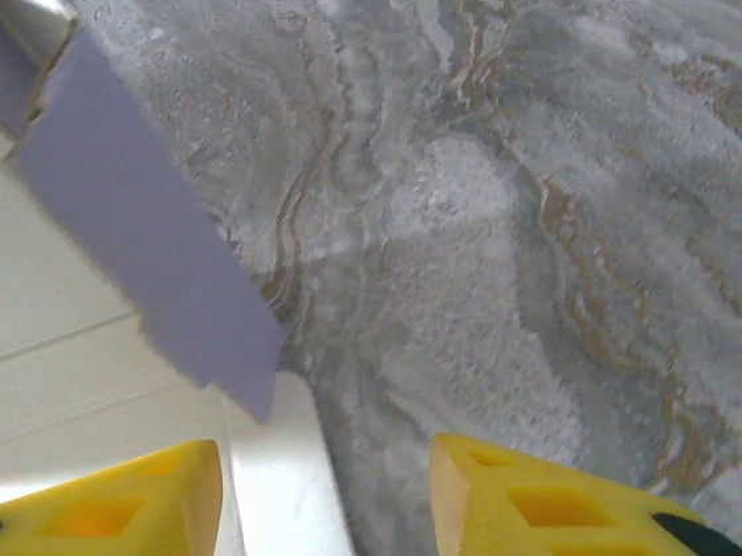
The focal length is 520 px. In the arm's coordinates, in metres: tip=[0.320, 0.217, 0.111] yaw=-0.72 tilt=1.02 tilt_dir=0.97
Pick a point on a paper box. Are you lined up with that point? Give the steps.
Paper box: pixel (1, 74)
Where the gripper would land if lowered straight down: (377, 521)
Error right in the image ≈ -0.065 m
Error up in the image ≈ 0.077 m
Image right, in the arm's axes = (cos(yaw), sin(yaw)) = (cos(-0.72), sin(-0.72)) = (0.752, -0.659)
Image up, in the arm's axes = (-sin(yaw), cos(yaw)) = (0.659, 0.752)
Move = error right × image right + error up × image up = -0.065 × (0.752, -0.659) + 0.077 × (0.659, 0.752) = (0.002, 0.101) m
New position = tip + move = (0.320, 0.217) + (0.002, 0.101) = (0.322, 0.318) m
Distance to move = √(0.002² + 0.101²) = 0.101 m
Lined up (within 0.02 m)? 0.101 ≥ 0.02, so no
